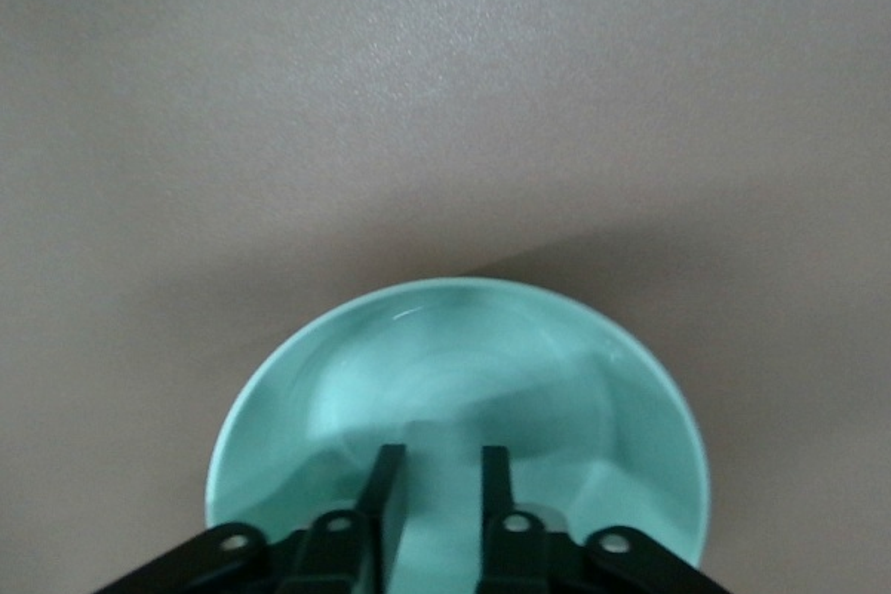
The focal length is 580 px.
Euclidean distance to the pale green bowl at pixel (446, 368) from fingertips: 3.2 cm
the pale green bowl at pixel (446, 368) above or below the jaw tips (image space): above
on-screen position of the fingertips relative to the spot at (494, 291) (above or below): below
